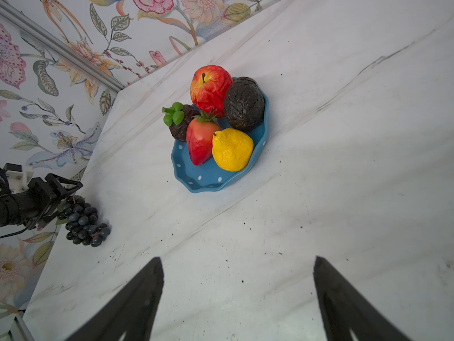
Q1. How far does the TCP still need to travel forward to reach the level of the blue dotted fruit bowl at 205,178 in mm?
A1. Around 205 mm

Q2. How far does the avocado at 245,101 lie from the point of view of this shot in mm?
A2. Around 246 mm

Q3. left/right distance from the fingertips to the blue dotted fruit bowl at 205,178
(in mm)
A3. Left: 55 mm

Q4. How far is the red apple at 212,81 from the fingertips, broken down into sideways, up-down and forward-back in mm?
A4. Left: 40 mm, up: 63 mm, forward: 245 mm

Q5. Estimate how far the avocado at 245,101 sits to the left or right of the gripper tips. (in mm)
A5. Right: 7 mm

Q6. pointing at the lemon at 231,142: required horizontal and vertical move
(in mm)
A6. Left: 10 mm, up: 1 mm

